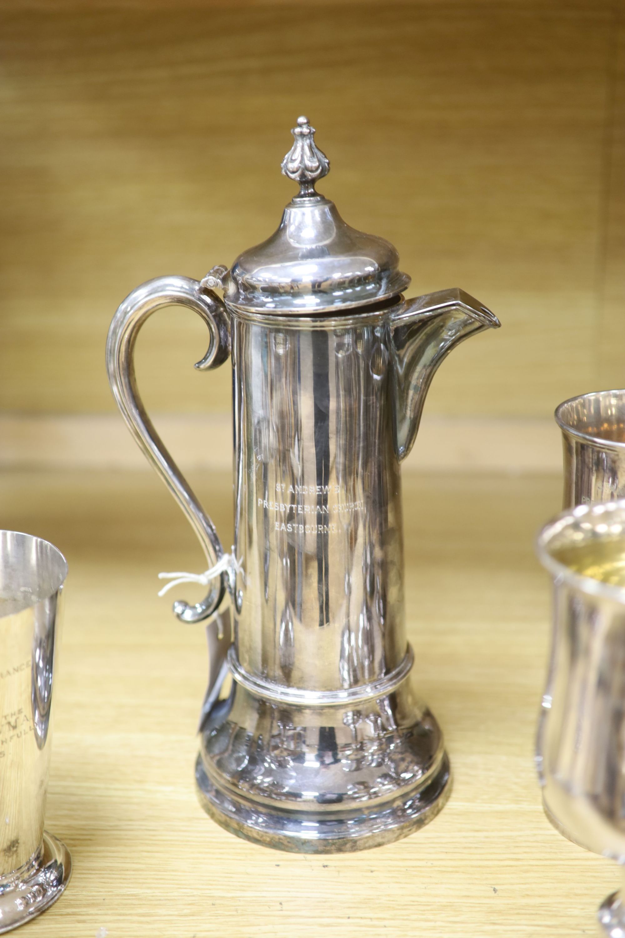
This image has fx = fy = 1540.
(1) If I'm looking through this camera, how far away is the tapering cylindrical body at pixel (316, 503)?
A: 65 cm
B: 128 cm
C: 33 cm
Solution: A
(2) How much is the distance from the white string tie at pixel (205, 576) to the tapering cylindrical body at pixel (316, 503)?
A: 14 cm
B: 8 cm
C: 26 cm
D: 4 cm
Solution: B
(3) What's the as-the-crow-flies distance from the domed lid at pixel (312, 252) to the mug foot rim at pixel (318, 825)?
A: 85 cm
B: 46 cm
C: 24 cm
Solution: C
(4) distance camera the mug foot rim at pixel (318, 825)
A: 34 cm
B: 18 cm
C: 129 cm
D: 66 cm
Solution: D
